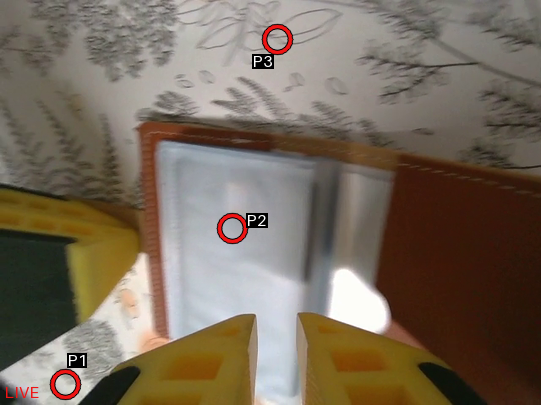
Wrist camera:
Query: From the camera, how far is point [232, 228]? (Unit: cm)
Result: approximately 10.9 cm
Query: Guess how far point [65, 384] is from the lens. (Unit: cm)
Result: approximately 23.2 cm
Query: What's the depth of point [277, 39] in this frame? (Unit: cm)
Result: approximately 10.6 cm
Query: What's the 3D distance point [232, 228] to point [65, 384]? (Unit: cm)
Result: approximately 21.8 cm
